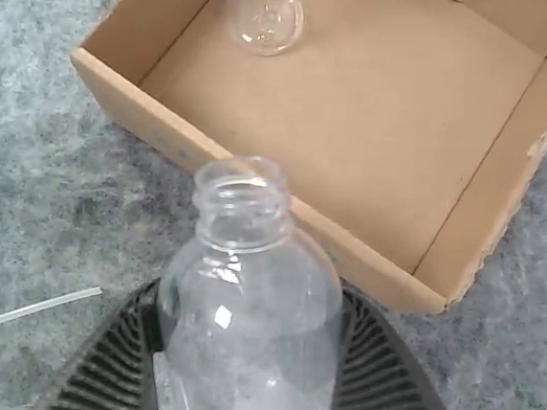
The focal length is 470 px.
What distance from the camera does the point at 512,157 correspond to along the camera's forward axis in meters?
0.19

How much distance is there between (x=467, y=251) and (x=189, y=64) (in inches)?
6.04

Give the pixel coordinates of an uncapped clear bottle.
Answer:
(247, 315)

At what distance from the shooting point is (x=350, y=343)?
0.359 feet

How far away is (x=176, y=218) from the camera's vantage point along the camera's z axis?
0.695ft

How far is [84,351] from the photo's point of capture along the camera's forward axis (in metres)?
0.10

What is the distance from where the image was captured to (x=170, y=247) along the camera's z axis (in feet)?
0.68

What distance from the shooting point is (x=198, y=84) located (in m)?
0.23

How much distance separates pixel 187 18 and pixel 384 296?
0.524ft

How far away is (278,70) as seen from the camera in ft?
0.77

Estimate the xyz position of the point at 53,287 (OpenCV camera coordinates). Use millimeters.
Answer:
(-94, 35, 201)

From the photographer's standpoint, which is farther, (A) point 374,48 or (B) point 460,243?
(A) point 374,48

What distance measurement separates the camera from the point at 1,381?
0.625ft

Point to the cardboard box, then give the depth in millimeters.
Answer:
(137, 106), 171 millimeters

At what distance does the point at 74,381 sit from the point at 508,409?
18.7 centimetres

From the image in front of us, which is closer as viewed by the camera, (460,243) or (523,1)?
(460,243)

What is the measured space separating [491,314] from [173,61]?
7.51 inches

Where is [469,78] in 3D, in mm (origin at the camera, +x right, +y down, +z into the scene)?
(98, -63, 240)
